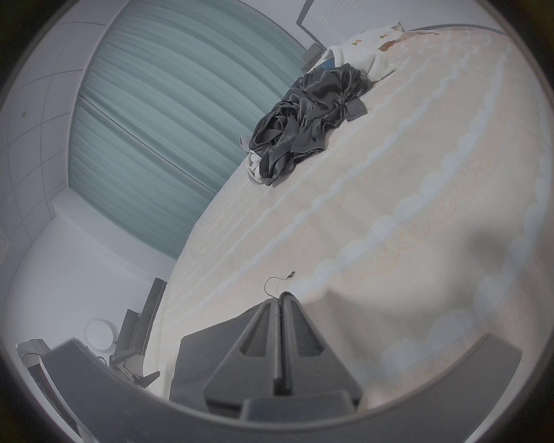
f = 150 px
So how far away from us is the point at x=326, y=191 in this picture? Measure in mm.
168
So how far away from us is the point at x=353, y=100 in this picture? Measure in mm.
204
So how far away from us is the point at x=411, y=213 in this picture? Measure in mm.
82
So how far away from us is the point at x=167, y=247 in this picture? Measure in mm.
2161
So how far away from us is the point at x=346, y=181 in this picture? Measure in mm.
150
